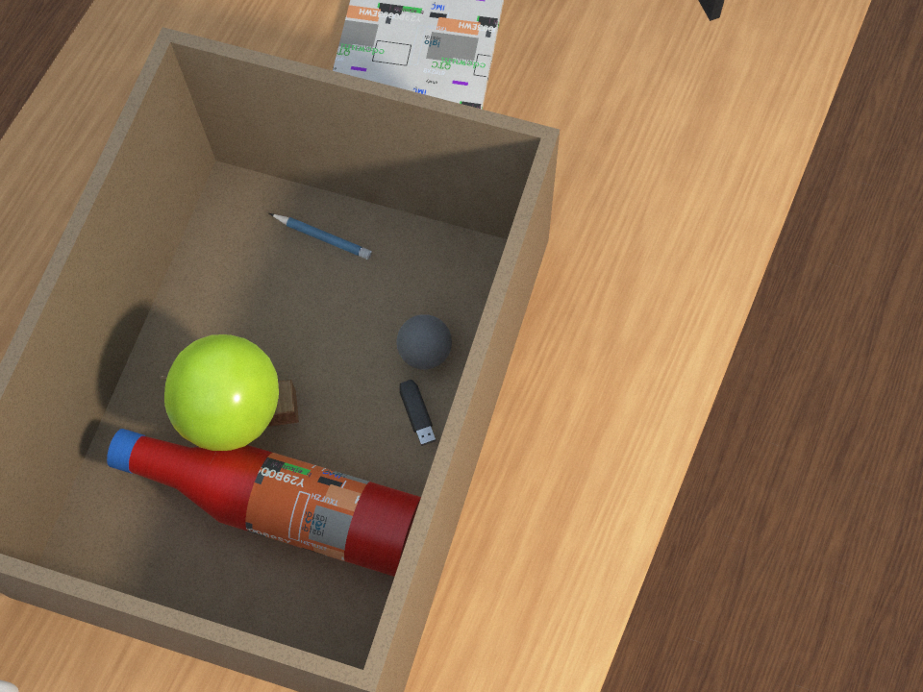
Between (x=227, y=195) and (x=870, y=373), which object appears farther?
(x=870, y=373)

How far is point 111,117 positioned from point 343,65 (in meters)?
0.21

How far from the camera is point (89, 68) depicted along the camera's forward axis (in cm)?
110.9

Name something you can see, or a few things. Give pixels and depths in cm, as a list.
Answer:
- ball (424, 341): 95.8 cm
- pen (324, 236): 103.1 cm

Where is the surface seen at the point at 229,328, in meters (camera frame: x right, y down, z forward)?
(-0.186, -0.014, 1.010)

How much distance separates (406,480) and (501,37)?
1.351 feet

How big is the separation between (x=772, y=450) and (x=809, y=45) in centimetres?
91.7

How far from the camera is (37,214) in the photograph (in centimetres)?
105.5

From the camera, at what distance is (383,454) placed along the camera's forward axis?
3.176 feet

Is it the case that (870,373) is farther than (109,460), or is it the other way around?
(870,373)

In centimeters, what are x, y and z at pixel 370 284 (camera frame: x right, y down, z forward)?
(-7.4, -4.9, 102.2)

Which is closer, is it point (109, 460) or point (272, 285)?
point (109, 460)

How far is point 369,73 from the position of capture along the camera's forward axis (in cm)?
109.1

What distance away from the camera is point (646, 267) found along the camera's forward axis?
3.371ft

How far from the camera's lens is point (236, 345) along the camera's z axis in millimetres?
892

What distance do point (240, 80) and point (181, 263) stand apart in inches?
6.93

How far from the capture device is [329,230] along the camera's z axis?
1.04 meters

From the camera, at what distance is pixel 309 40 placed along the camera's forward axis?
111.7 cm
